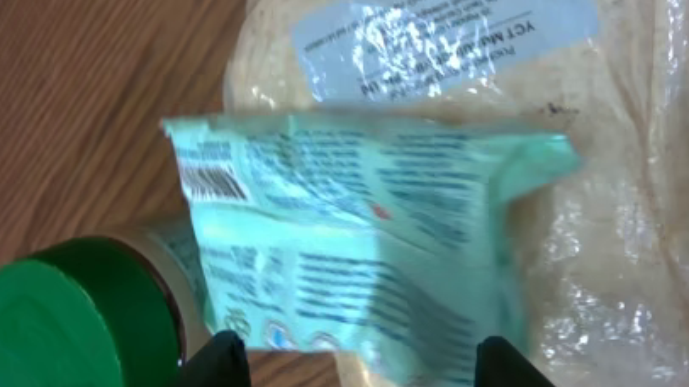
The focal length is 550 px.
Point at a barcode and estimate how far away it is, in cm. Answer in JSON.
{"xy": [207, 182], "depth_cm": 15.9}
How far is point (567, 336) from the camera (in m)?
0.149
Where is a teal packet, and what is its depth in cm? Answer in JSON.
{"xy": [348, 204], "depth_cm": 14.1}
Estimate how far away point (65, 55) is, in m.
0.260
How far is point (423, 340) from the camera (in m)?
0.141
